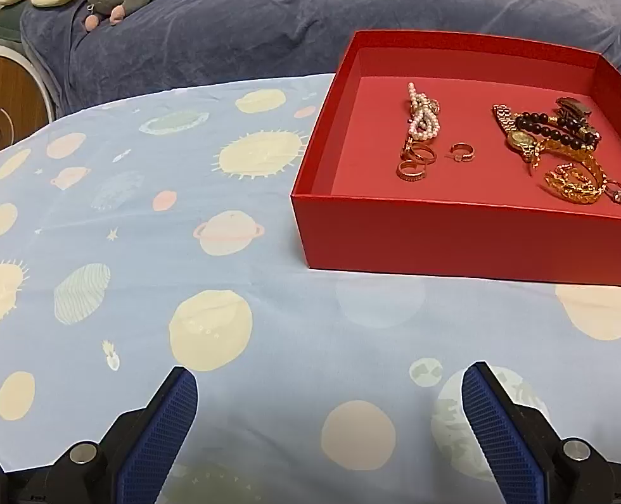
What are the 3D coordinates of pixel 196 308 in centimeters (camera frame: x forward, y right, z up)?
(19.7, -6.0, -2.9)

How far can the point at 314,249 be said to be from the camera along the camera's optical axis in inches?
7.54

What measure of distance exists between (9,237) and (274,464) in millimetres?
293

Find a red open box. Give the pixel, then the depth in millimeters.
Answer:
(507,243), 161 millimeters

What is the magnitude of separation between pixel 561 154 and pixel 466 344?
18.1 cm

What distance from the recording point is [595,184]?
21.5 cm

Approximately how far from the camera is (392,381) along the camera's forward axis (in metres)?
0.156

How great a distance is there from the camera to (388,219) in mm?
166

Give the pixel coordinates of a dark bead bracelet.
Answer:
(551, 129)

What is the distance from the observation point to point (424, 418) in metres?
0.143

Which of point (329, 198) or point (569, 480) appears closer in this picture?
point (569, 480)

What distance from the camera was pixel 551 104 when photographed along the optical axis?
11.26 inches

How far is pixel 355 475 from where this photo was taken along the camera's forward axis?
0.433ft

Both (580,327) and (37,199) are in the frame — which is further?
(37,199)

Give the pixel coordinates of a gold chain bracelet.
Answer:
(576, 183)

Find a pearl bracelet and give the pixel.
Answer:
(422, 118)

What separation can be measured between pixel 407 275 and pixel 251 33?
2.533ft

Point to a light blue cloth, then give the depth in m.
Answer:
(203,287), 0.206 m

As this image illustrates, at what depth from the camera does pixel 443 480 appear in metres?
0.124

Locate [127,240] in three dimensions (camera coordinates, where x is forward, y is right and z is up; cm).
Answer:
(24.3, -12.3, 0.8)

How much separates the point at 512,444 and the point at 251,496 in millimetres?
105

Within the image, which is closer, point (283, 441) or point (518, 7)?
point (283, 441)
